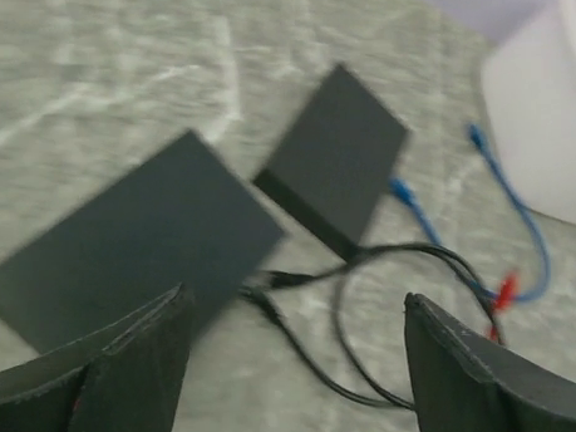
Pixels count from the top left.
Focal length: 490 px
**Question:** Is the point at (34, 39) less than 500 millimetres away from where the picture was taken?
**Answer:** yep

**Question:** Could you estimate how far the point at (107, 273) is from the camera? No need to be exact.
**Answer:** 268 millimetres

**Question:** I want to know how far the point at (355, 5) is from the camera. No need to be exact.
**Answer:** 548 millimetres

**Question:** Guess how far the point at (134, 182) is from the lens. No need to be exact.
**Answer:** 297 millimetres

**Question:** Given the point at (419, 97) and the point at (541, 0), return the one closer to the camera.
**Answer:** the point at (419, 97)

